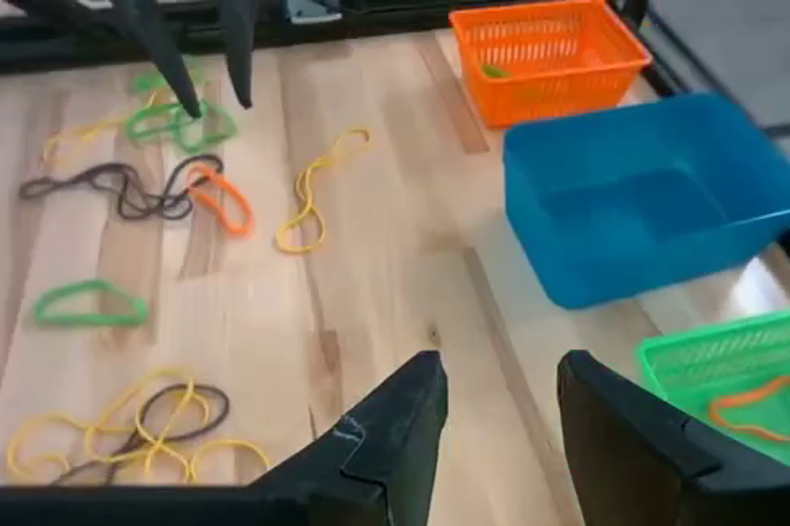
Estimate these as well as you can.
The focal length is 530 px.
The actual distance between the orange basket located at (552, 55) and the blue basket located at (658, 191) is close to 19 cm.
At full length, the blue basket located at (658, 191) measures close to 19 cm.
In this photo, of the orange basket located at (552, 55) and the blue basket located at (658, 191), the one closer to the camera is the blue basket.
